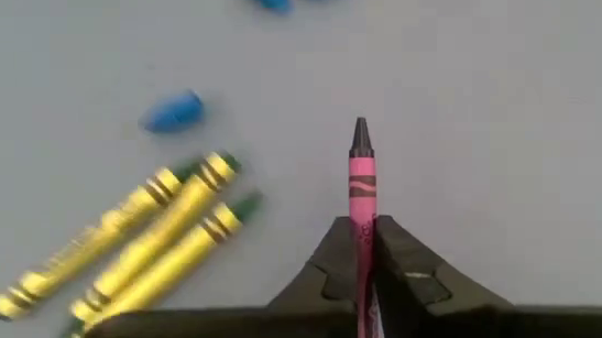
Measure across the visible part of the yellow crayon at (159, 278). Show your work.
Physical size ≈ 1.1 cm
Edge pixels: (150, 267), (168, 289)
Apparent size = √((168 − 150)² + (289 − 267)²) = 28 px
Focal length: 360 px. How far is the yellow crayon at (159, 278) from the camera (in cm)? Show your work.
Depth = focal length × physical size ÷ apparent size = 360 × 1.1 ÷ 28 = 14.1 cm
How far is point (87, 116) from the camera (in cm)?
15.5
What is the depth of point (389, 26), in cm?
16.6
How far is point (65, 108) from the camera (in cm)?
15.5
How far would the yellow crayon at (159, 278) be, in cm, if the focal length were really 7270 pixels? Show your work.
Depth = focal length × physical size ÷ apparent size = 7270 × 1.1 ÷ 28 = 285.6 cm
